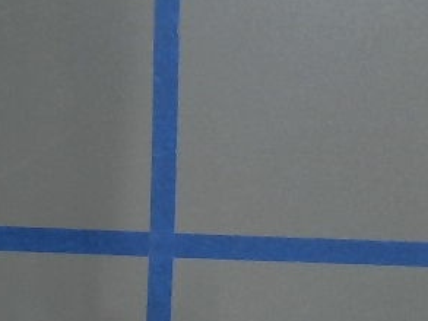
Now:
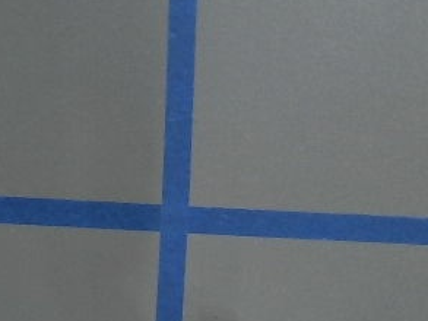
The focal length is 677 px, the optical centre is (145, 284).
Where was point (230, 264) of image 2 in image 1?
[212, 285]
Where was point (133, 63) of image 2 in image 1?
[122, 104]
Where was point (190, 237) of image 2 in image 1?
[176, 261]
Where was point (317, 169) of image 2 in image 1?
[290, 199]
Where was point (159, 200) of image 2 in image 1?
[148, 228]
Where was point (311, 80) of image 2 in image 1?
[283, 118]
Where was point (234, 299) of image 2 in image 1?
[216, 317]
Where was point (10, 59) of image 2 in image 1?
[10, 101]
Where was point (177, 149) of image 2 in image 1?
[162, 182]
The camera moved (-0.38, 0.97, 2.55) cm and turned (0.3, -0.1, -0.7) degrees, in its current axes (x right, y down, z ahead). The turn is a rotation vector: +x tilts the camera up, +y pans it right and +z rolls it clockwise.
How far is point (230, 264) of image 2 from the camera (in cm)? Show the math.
In image 1: (212, 285)
Lens distortion: small
Without the rotation = (212, 285) rotated by (-0.3, 0.1, 0.7) degrees = (213, 289)
Disparity in y = 289 − 264 = 25 px
Pixels from centre = 289 − 284 = 5 px
Depth = (focal length × move down − pixels from centre × move ahead) ÷ disparity = (677 × 0.97 − 5 × 2.55) ÷ 25 = (656.69 − 12.75) ÷ 25 = 643.94 ÷ 25 = 25.8 cm
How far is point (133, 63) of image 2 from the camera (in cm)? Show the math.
In image 1: (122, 104)
Lens distortion: small
Without the rotation = (122, 104) rotated by (-0.3, 0.1, 0.7) degrees = (125, 108)
Disparity in y = 108 − 63 = 45 px
Pixels from centre = 108 − 284 = -176 px
Depth = (focal length × move down − pixels from centre × move ahead) ÷ disparity = (677 × 0.97 − (-176) × 2.55) ÷ 45 = (656.69 − (-448.8)) ÷ 45 = 1105.49 ÷ 45 = 24.6 cm
